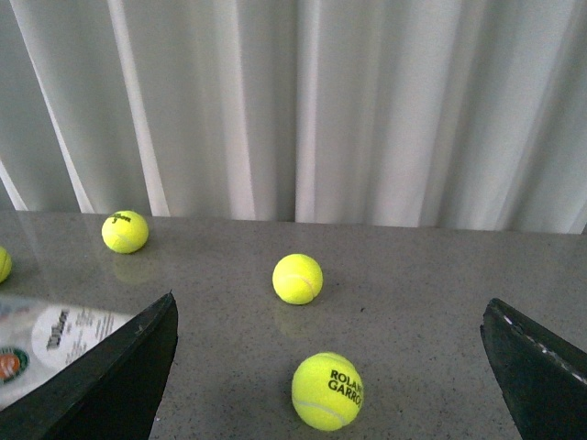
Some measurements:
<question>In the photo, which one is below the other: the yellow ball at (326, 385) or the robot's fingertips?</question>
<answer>The yellow ball at (326, 385) appears below the robot's fingertips in the photo.</answer>
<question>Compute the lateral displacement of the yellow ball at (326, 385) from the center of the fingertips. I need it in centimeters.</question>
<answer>Measured sideways from the fingers, the position of the yellow ball at (326, 385) is 2.1 cm right.</answer>
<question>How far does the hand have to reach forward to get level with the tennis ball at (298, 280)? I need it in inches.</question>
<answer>The axial distance from the jaws to the tennis ball at (298, 280) is 11.5 in.</answer>
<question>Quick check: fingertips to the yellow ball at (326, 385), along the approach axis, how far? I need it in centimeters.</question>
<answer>Ignoring sideways offset, the yellow ball at (326, 385) is ahead of the fingertips along the tool axis by 13.2 cm.</answer>
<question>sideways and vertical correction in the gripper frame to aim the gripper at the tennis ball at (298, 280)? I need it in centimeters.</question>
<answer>The alignment correction needed for the tennis ball at (298, 280) in the gripper's own frame is 0.3 cm left and 22.5 cm down.</answer>
